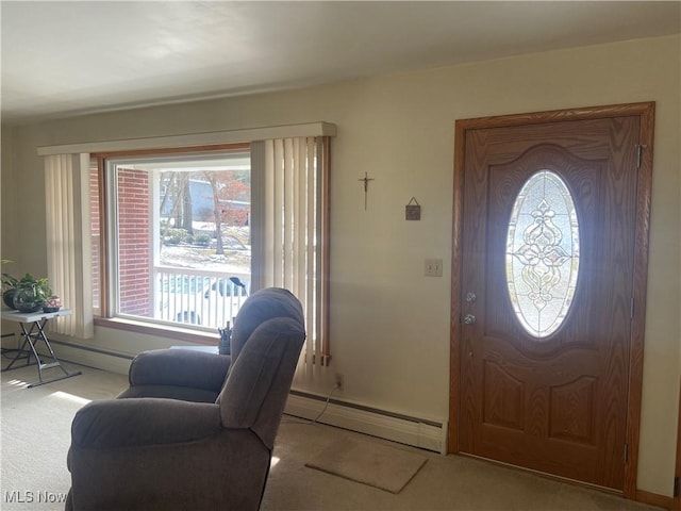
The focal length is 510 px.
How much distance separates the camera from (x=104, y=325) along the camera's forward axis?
15.8ft

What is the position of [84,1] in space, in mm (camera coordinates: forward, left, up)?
(2184, 1093, 1084)

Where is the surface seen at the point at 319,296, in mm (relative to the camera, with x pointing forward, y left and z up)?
(3475, 141, -279)

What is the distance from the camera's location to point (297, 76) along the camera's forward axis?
328cm

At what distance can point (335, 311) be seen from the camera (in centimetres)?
350

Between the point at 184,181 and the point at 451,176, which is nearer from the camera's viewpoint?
the point at 451,176

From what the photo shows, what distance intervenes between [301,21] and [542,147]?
1.44 meters

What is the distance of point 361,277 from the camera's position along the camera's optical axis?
11.2ft

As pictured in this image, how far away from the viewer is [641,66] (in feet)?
8.34

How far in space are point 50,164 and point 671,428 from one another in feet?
17.3

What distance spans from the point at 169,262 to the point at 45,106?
5.62 feet

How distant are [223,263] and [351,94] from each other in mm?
2071

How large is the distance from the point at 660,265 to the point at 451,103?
4.67 feet

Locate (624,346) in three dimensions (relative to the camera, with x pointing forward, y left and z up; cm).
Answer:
(264, -146, -47)

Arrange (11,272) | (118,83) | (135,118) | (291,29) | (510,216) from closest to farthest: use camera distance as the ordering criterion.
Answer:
(291,29) < (510,216) < (118,83) < (135,118) < (11,272)

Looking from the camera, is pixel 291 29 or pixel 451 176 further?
pixel 451 176

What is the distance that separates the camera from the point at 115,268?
4.92 m

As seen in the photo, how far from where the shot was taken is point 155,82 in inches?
139

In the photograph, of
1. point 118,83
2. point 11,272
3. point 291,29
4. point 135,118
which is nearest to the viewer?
point 291,29

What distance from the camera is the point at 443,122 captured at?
3.08 m

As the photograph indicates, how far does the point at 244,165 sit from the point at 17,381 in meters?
2.68

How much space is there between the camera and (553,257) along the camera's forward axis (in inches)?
110

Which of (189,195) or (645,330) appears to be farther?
(189,195)
